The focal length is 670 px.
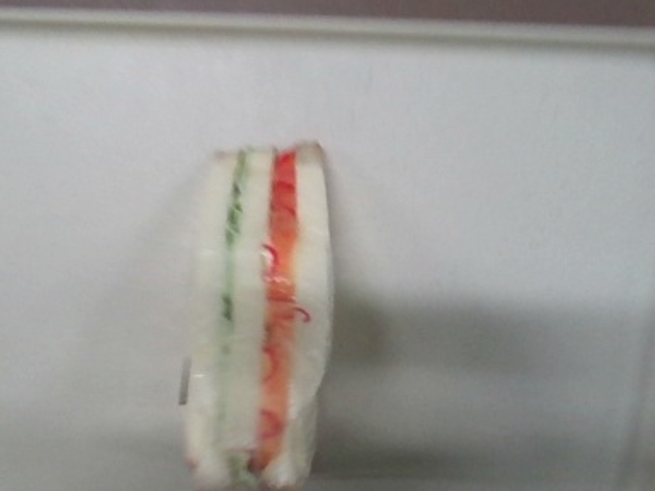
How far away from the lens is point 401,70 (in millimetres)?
283

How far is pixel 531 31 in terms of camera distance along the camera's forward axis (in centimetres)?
28.2

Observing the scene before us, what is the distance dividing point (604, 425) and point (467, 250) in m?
0.102

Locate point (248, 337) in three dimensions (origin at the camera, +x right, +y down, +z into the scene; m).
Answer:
(-0.025, 0.029, 0.208)

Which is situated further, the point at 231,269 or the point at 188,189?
the point at 188,189

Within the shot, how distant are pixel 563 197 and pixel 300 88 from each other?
11.9cm

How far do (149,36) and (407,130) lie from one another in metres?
0.114

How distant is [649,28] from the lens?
0.930ft

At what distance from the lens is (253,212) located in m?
0.232

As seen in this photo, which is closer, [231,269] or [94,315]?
[231,269]

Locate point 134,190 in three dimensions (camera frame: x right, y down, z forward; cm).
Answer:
(-8.4, -2.4, 28.6)

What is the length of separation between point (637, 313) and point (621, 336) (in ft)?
0.037

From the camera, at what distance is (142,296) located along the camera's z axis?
0.956ft

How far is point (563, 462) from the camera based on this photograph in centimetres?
30.5

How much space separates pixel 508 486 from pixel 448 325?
0.270ft

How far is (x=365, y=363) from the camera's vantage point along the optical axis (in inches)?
11.72

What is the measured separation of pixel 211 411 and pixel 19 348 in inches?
5.41

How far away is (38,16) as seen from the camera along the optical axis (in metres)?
0.276

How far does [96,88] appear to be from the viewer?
280 mm

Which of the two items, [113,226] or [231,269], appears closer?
[231,269]

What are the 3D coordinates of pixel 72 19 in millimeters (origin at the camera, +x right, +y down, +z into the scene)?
(-107, -94, 276)
